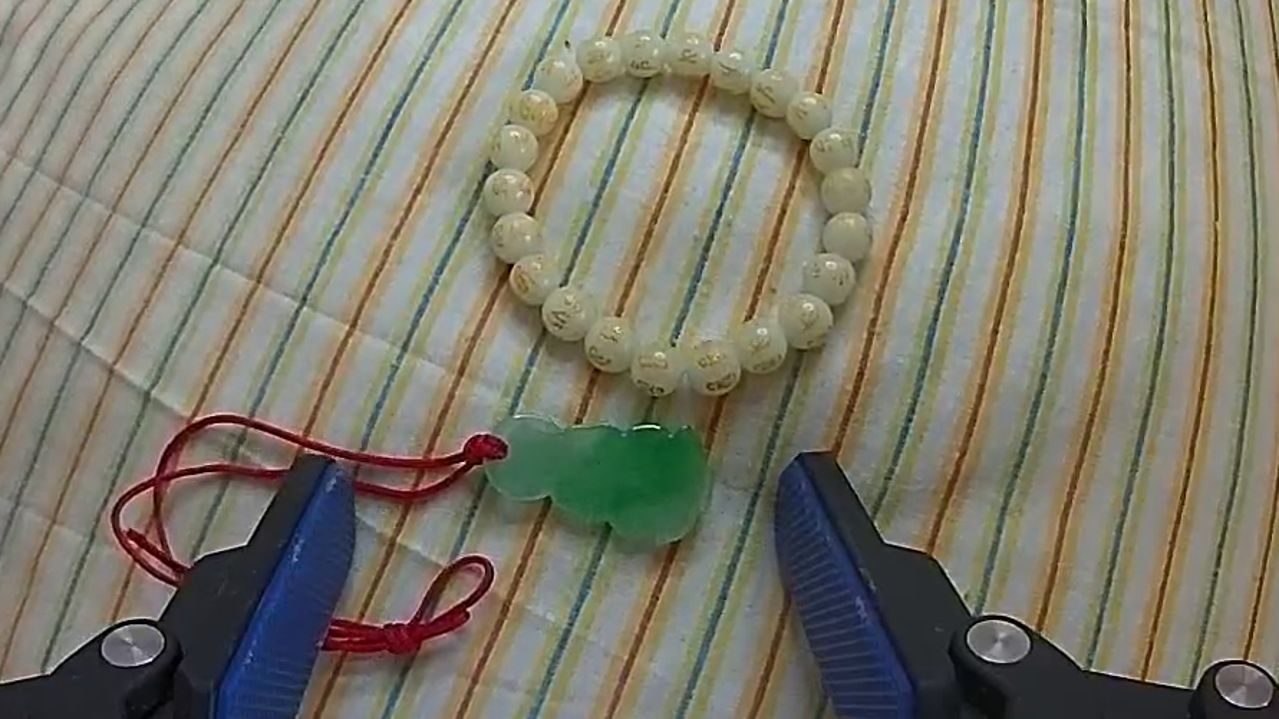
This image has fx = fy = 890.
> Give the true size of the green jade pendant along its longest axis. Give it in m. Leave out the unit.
0.031
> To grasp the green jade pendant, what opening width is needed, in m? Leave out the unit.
0.014
